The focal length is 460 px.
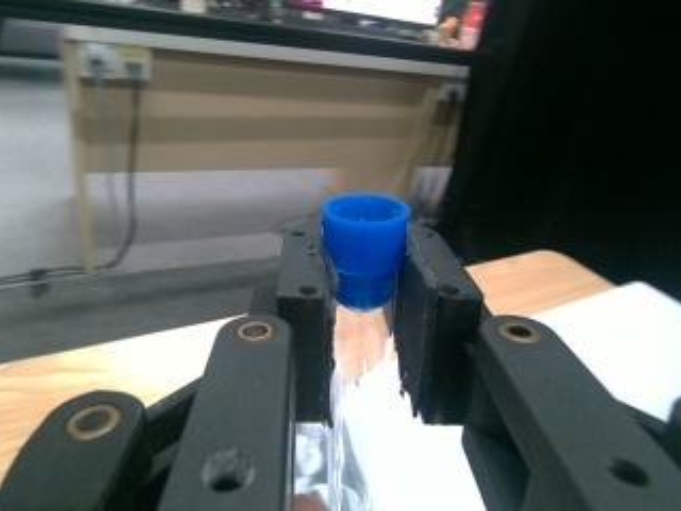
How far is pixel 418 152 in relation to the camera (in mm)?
1795

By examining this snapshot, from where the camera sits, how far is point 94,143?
1239 mm

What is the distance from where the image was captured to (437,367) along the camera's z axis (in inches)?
3.18

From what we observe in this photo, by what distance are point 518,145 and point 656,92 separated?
341 mm

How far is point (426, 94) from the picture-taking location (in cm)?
169.3

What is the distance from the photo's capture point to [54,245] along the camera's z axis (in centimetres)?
150.7

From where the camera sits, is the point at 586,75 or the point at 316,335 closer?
the point at 316,335

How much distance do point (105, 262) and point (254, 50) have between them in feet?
2.696

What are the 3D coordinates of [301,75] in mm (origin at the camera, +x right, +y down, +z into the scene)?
(-124, -562, 1435)

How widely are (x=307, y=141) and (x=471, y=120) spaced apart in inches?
21.20

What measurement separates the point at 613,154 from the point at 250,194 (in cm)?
146.6

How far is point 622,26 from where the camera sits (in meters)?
1.114

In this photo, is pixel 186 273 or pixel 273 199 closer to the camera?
pixel 186 273

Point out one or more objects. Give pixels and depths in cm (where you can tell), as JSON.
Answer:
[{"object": "wooden desk", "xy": [264, 105], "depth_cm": 143.7}, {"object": "blue cap", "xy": [367, 248]}]

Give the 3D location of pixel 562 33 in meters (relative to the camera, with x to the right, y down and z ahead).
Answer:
(0.561, -0.563, 1.200)

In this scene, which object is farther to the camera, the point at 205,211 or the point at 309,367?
the point at 205,211

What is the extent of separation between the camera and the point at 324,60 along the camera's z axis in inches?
56.10

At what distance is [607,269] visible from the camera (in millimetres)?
1191
